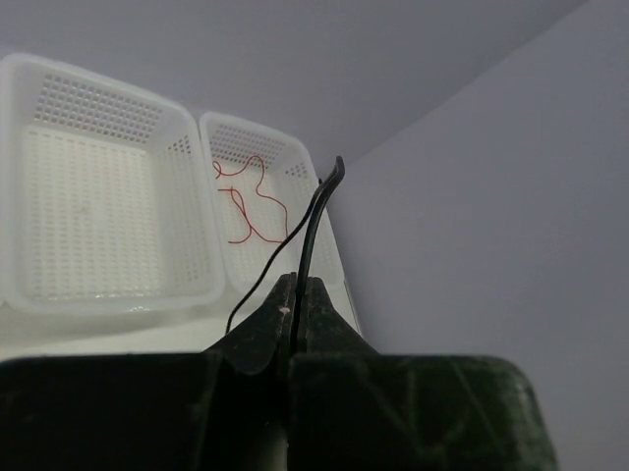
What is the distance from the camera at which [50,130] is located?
56.8 centimetres

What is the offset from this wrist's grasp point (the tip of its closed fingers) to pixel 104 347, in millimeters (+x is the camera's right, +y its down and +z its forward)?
(-281, 128, 364)

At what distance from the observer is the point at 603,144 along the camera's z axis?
2.060 feet

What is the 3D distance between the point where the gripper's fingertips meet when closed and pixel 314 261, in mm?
645

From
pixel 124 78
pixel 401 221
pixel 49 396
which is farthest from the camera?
pixel 401 221

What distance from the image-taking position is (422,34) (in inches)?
25.18

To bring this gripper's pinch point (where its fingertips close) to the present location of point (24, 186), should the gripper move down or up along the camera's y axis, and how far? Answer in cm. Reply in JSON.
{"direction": "up", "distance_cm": 9.0}

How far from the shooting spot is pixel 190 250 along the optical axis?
60.0 cm

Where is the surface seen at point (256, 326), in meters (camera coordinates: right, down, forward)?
(-0.015, 0.021, 0.093)

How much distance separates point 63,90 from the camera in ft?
1.749

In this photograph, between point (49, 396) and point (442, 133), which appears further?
point (442, 133)

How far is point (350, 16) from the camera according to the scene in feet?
1.870

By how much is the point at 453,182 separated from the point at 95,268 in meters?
0.675

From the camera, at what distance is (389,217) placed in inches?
35.73

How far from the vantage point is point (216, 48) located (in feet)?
1.857

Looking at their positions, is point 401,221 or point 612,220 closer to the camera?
point 612,220

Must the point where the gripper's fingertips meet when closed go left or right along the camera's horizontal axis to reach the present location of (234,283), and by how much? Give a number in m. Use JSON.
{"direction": "left", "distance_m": 0.118}

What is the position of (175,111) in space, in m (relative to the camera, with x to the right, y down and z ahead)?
(-0.235, -0.215, 0.634)

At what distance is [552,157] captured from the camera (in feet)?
2.231

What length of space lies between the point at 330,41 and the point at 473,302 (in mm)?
551

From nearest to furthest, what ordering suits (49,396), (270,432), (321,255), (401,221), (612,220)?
(49,396) < (270,432) < (612,220) < (321,255) < (401,221)

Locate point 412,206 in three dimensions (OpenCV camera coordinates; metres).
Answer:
(0.215, -0.078, 0.870)

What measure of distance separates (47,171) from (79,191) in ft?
0.155

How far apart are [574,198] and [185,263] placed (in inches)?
25.93

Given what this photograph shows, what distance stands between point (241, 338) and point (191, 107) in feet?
2.188

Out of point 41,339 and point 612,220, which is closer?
point 41,339

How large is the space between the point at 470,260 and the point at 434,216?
122mm
